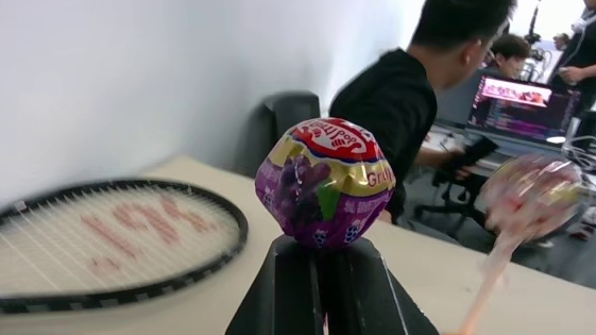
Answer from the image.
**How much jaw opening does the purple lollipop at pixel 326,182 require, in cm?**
2.6 centimeters

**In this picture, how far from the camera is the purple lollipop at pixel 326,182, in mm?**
79 millimeters

